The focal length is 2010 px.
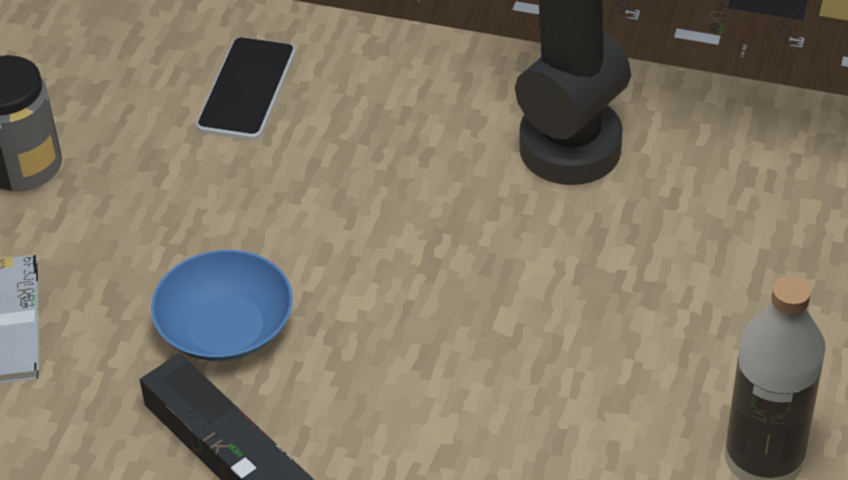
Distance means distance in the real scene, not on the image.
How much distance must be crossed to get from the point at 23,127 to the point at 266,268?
0.278m

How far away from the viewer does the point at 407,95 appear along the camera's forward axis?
2.075 meters

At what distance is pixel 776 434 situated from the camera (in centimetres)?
167.2

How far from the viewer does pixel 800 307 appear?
5.201 ft

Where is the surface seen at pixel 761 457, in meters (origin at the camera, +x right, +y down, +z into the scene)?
(0.285, 0.184, 1.699)

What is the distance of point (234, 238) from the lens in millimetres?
1944

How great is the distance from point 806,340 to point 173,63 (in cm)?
80.9

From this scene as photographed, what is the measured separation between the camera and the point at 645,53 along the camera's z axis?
3.201 m

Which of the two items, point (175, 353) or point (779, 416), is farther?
point (175, 353)

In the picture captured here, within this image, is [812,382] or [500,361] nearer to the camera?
[812,382]

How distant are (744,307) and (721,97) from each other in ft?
0.934

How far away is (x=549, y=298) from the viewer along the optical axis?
6.173 ft

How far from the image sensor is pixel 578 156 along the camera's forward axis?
1959 millimetres

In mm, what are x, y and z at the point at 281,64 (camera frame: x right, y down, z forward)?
(-149, -183, 2100)

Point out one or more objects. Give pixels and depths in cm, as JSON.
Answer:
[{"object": "bowl", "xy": [222, 304], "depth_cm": 188.1}]

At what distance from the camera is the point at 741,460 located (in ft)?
5.633

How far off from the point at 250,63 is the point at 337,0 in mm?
1225

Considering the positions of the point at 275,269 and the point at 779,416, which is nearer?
the point at 779,416
